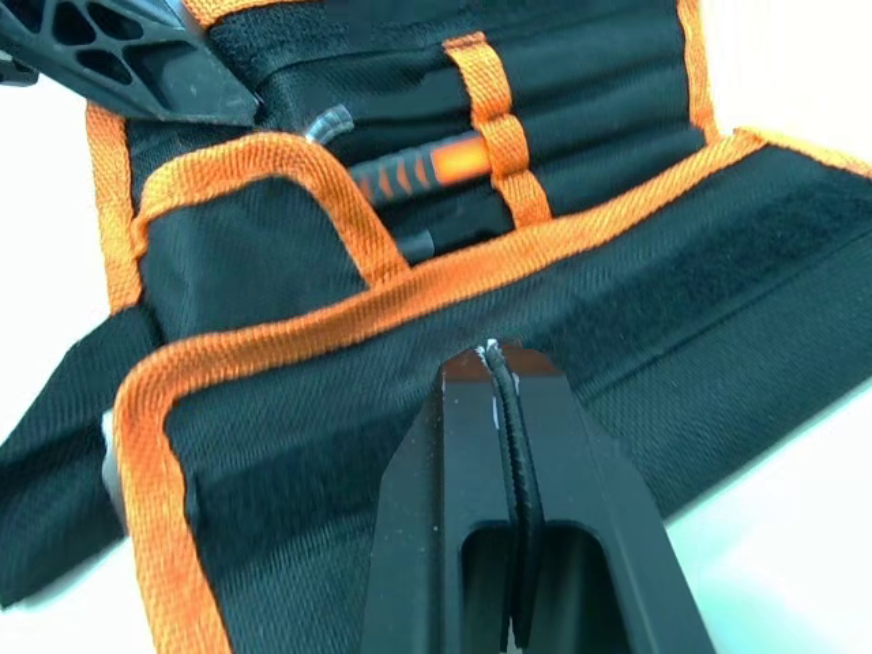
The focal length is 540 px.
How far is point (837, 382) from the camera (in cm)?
10.6
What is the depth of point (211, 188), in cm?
11.4
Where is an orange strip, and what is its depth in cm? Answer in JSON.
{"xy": [106, 135], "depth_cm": 13.6}
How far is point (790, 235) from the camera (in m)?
0.123
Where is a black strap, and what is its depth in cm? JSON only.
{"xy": [59, 518], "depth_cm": 9.5}
